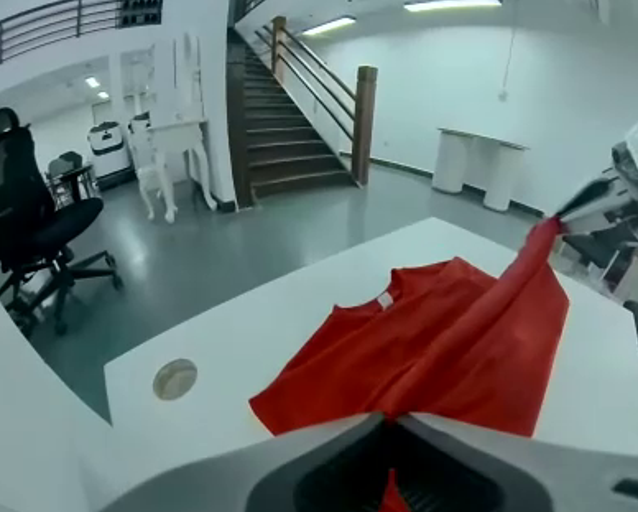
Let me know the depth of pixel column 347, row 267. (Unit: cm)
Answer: Roughly 46.0 centimeters from the viewpoint.
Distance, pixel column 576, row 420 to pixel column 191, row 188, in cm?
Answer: I get 347.2 centimeters.
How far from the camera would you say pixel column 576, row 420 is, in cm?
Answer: It's roughly 14.5 centimeters from the lens.
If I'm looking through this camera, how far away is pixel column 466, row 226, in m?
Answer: About 1.936 meters from the camera.
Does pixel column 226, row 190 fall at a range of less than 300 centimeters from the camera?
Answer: yes
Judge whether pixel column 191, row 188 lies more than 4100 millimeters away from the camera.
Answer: no
